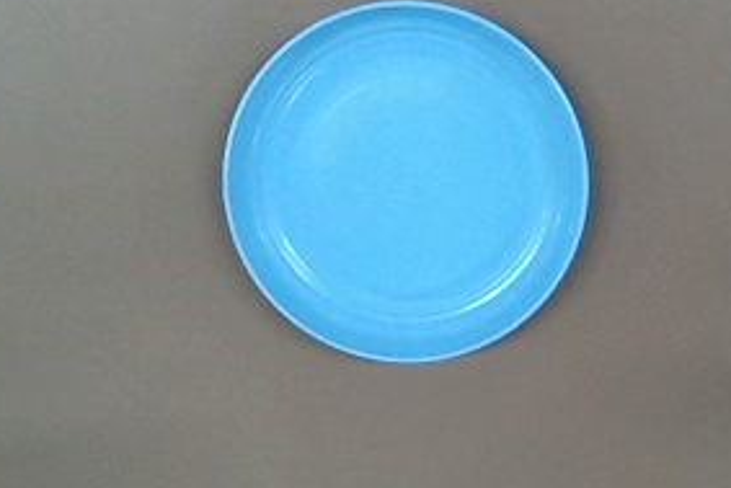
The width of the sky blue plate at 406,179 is 203 mm.
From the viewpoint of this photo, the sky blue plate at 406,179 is 564 mm away.
